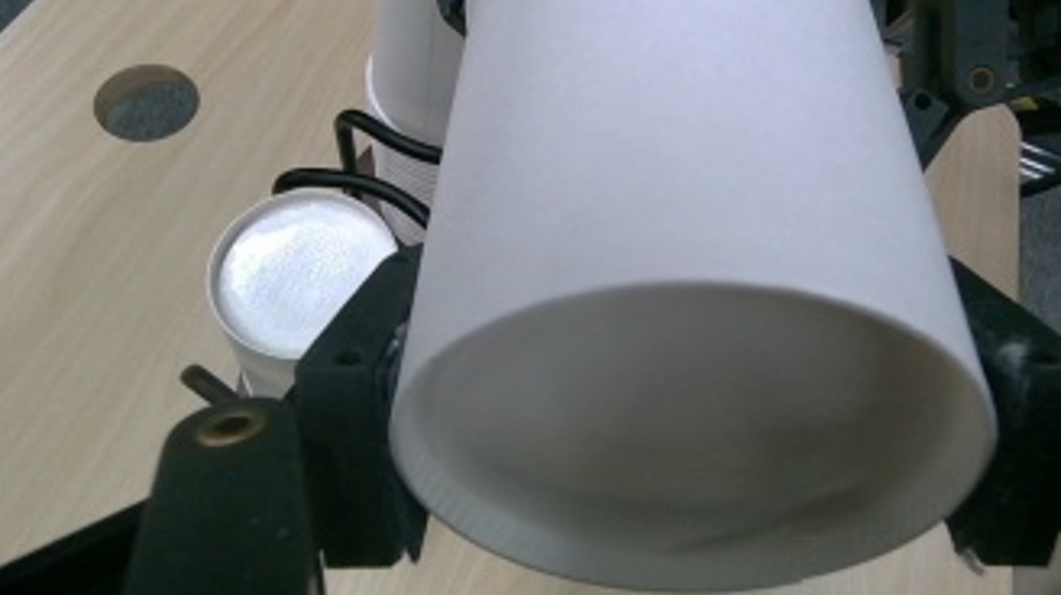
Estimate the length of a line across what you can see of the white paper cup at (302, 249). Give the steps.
Actual size ≈ 5.4 cm
Edges: (230, 345), (341, 198)
Size in the image = √((341 - 230)² + (345 - 198)²) = 184 px
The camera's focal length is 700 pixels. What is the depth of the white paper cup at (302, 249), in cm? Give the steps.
Depth = focal length · actual size / size in the image = 700 · 5.4 / 184 = 20.5 cm
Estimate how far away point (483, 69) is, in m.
0.080
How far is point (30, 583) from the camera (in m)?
0.062
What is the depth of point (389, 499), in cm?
7.3
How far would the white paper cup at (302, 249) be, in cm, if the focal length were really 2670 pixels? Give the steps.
Depth = focal length · actual size / size in the image = 2670 · 5.4 / 184 = 78.4 cm
